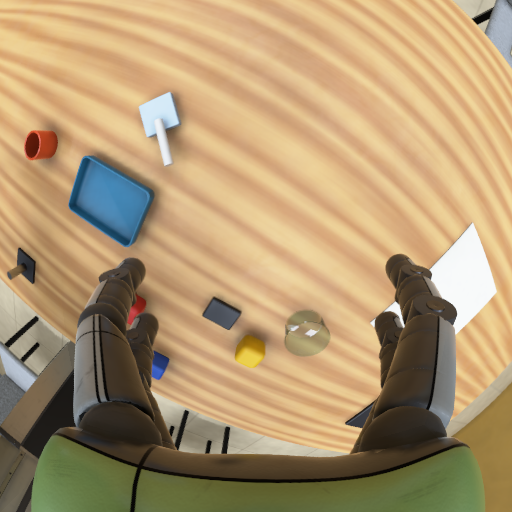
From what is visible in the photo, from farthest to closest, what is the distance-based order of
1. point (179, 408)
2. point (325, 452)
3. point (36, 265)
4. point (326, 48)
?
point (325, 452) > point (179, 408) > point (36, 265) > point (326, 48)

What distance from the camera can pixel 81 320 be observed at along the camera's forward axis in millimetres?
69

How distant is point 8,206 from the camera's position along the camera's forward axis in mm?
324

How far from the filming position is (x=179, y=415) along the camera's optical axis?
5.392 feet

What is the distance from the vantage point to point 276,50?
0.24 metres

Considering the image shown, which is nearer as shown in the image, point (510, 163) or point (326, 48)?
point (326, 48)

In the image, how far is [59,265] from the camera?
363mm

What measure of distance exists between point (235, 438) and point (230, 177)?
2200 millimetres

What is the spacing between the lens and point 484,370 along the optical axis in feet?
1.44

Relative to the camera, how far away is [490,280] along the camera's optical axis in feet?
1.11

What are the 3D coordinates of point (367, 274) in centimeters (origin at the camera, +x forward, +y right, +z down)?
(34.5, 16.6, 2.7)

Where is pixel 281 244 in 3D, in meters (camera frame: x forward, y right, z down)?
(0.334, 0.034, -0.015)

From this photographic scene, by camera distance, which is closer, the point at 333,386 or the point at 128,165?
the point at 128,165

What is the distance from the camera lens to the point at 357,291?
0.35 metres

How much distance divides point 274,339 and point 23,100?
25.27 inches

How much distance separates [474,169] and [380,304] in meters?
0.28

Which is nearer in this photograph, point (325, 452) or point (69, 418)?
point (69, 418)

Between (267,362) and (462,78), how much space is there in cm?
58.7

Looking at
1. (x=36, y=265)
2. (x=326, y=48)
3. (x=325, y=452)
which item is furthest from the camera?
(x=325, y=452)

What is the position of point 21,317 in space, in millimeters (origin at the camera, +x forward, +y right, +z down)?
(1418, -2009, 527)

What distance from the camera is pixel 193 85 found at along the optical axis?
0.857 ft

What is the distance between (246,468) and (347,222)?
0.33 metres

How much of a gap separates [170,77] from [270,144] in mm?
165
